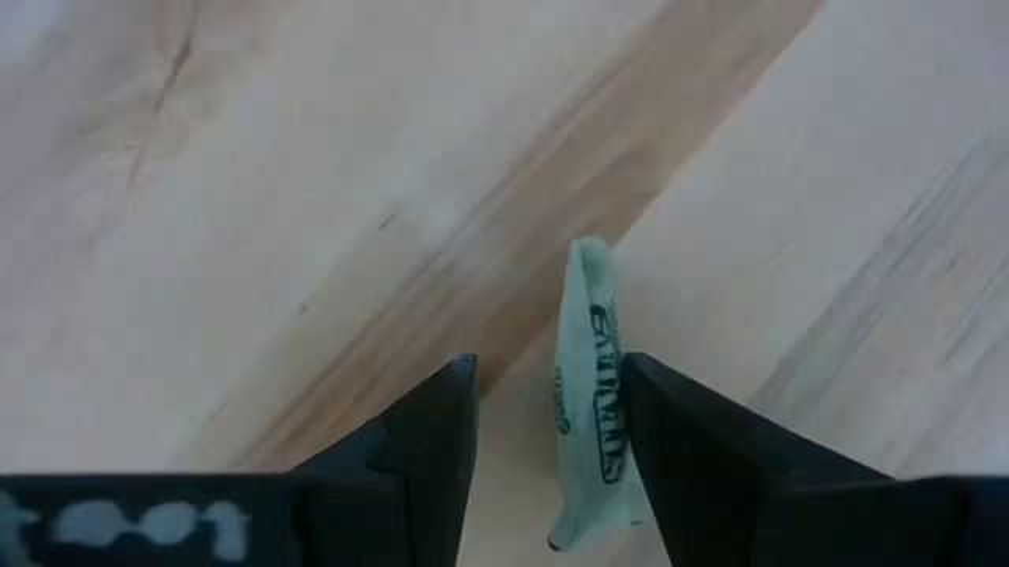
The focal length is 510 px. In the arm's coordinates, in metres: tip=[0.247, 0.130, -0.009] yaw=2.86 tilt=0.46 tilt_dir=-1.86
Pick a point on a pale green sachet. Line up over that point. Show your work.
Pale green sachet: at (596, 470)
Where the gripper would land: (555, 377)
Offset right in the picture ~ 0.007 m
Offset up in the picture ~ -0.018 m
Picture right, in the arm's axes = (cos(yaw), sin(yaw)) = (cos(2.86), sin(2.86)) = (-0.961, 0.278)
Picture up, in the arm's axes = (-sin(yaw), cos(yaw)) = (-0.278, -0.961)
Move = offset right * picture right + offset up * picture up = 0.007 * (-0.961, 0.278) + (-0.018) * (-0.278, -0.961) = (-0.002, 0.019) m
Target = tip + move = (0.247, 0.130) + (-0.002, 0.019) = (0.245, 0.149) m
Distance to move = sqrt((-0.002)**2 + 0.019**2) = 0.019 m
Lined up before the move (within 0.02 m)? 0.019 < 0.02, so yes
